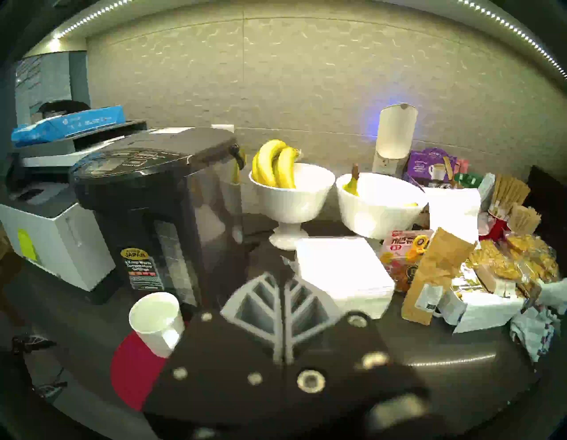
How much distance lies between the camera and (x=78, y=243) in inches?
13.90

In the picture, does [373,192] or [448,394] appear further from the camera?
[373,192]

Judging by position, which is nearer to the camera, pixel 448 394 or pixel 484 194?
pixel 448 394

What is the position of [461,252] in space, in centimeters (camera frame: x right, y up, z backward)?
(30.3, -6.3, -32.1)

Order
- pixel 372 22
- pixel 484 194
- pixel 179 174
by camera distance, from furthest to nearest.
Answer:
pixel 484 194, pixel 372 22, pixel 179 174

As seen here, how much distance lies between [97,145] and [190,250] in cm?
36.2

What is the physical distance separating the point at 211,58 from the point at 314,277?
0.645 metres

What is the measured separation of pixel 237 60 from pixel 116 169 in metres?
0.534

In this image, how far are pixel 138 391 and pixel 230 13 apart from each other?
866mm

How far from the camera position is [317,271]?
16.25 inches

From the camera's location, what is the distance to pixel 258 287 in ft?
0.320

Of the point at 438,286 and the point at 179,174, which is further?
the point at 438,286

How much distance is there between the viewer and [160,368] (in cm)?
31.3

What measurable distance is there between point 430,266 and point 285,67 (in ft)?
1.950

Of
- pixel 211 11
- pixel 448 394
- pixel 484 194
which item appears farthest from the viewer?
pixel 484 194

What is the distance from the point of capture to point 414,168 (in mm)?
614

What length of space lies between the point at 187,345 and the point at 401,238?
0.508 m

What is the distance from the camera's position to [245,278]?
0.500 m

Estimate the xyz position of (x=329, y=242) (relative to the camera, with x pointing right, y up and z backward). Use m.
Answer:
(0.115, -0.062, -0.503)

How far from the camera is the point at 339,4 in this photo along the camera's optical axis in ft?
1.507

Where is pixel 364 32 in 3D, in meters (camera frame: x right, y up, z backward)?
(0.219, 0.477, -0.487)

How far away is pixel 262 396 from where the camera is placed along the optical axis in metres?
0.046

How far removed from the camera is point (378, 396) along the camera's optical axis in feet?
0.142
